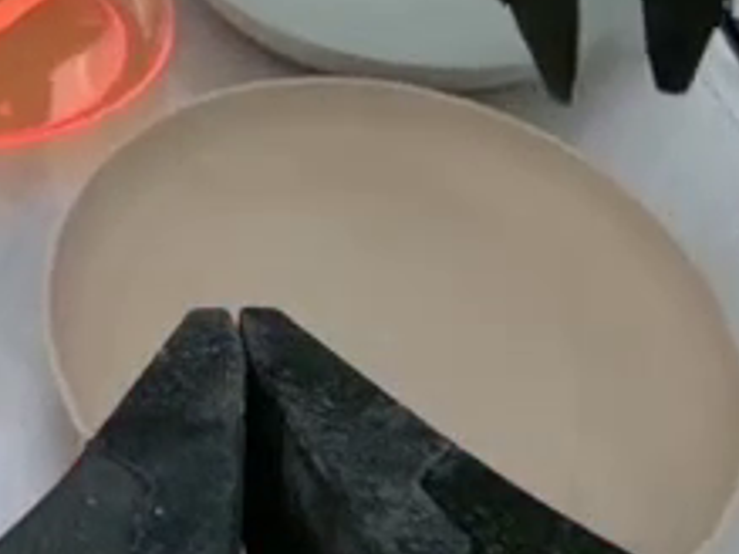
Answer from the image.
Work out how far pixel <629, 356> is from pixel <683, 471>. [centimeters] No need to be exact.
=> It comes to 5 centimetres.
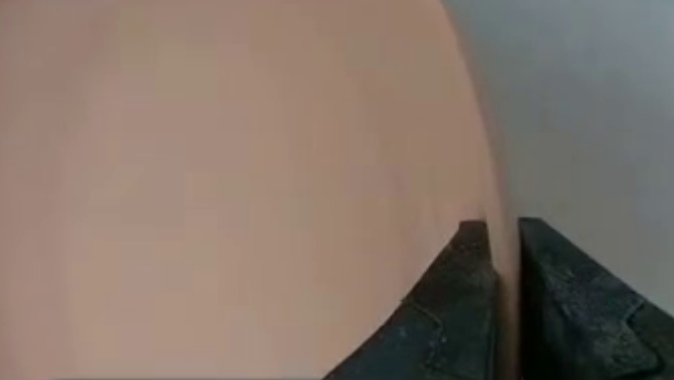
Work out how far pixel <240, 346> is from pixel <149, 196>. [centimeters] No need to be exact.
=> It comes to 5 centimetres.
